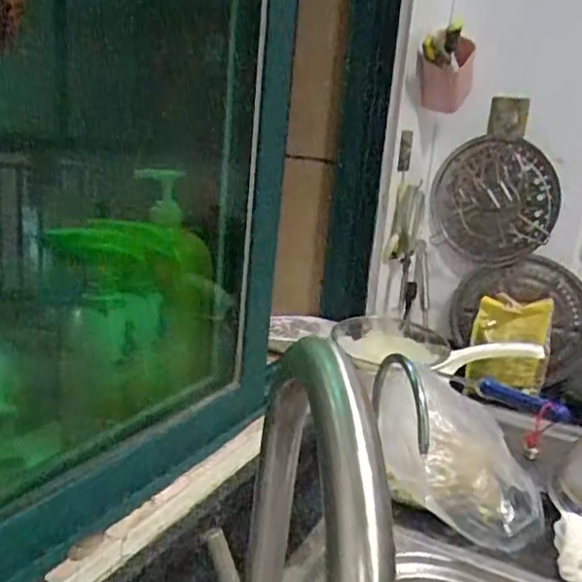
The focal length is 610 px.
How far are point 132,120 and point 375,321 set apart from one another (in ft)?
1.920

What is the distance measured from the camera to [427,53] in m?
0.906

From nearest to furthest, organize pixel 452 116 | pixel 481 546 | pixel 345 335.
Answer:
pixel 481 546
pixel 345 335
pixel 452 116

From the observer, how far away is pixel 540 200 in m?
1.025

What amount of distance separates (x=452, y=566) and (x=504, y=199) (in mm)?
627

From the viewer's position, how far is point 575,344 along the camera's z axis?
3.469 feet

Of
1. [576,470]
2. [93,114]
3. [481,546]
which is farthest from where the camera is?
[576,470]

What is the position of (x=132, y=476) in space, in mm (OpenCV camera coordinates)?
(-143, 168, 555)

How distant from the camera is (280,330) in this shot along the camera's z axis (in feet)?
3.106

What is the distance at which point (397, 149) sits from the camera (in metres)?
0.941

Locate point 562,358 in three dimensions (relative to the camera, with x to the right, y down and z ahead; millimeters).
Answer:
(467, 117, 1057)

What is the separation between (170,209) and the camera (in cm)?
68.9

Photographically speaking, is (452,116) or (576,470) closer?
(576,470)

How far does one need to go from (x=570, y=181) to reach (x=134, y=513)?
2.996ft

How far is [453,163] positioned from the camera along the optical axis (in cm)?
106.6

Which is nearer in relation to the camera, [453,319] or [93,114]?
[93,114]

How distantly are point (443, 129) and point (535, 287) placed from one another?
1.035ft

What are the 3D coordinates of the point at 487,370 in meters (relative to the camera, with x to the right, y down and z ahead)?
(0.322, 0.130, 1.005)

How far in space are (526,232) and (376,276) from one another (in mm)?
280

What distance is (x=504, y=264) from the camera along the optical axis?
107.8cm

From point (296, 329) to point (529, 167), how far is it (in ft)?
1.569

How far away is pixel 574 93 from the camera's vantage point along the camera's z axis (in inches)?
41.85

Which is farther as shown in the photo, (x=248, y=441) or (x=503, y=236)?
(x=503, y=236)
